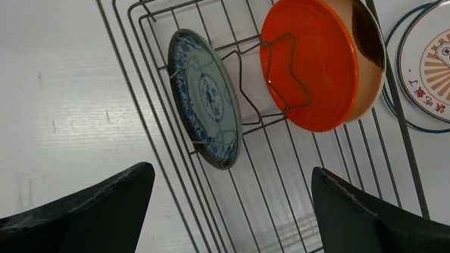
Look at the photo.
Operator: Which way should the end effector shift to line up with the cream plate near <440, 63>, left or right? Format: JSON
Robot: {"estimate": "right"}
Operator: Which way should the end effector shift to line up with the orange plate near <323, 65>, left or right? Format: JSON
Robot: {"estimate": "right"}
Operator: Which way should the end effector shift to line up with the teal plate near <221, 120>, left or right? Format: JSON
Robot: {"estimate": "left"}
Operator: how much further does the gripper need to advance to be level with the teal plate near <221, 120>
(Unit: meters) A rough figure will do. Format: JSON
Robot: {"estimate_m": 0.11}
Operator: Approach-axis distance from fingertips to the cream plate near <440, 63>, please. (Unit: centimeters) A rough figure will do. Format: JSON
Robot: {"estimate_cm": 27}
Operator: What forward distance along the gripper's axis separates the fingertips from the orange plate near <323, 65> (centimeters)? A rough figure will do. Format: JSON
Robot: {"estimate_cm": 16}
